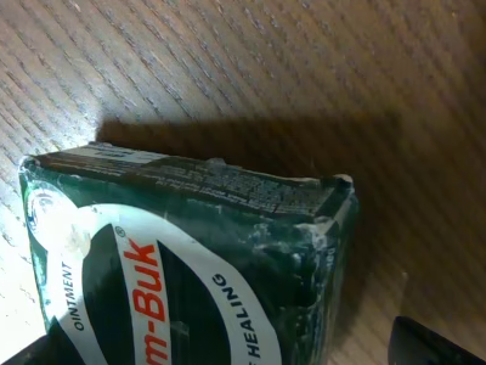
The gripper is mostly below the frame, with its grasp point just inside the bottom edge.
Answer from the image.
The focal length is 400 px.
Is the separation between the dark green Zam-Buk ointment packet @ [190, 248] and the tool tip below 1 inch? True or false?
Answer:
False
